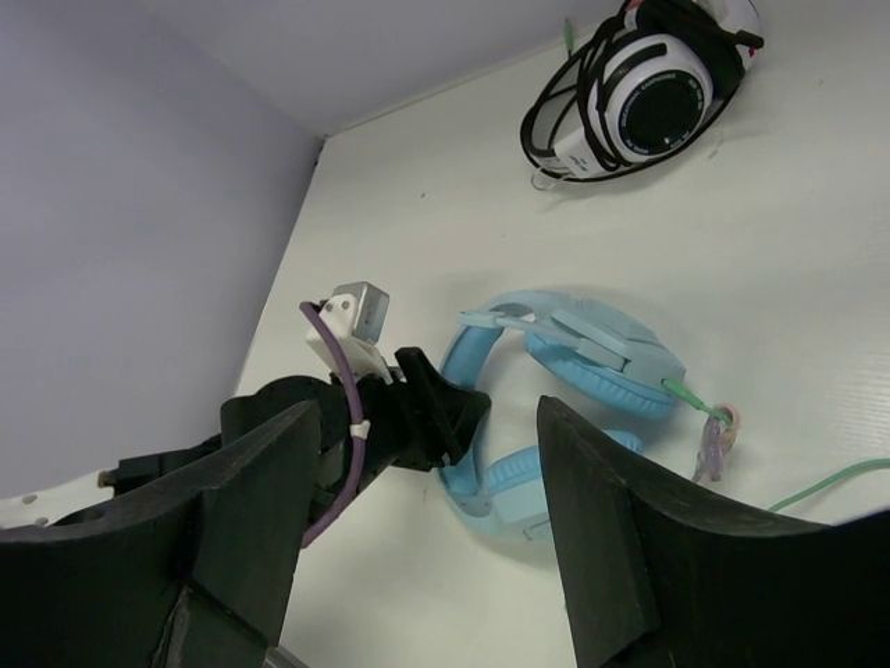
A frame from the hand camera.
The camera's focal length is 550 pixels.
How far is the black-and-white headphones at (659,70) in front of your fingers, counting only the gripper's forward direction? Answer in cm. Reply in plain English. For the fingertips to be even with the black-and-white headphones at (659,70), the arm must advance 32 centimetres.
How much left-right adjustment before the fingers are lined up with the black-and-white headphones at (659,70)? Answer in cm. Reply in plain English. The left-right offset of the black-and-white headphones at (659,70) with respect to the end effector is 16 centimetres right.
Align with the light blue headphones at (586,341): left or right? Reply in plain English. The light blue headphones at (586,341) are positioned to the gripper's right.
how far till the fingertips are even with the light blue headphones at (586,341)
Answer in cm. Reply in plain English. The fingertips would draw level with the light blue headphones at (586,341) after a forward move of 14 centimetres.
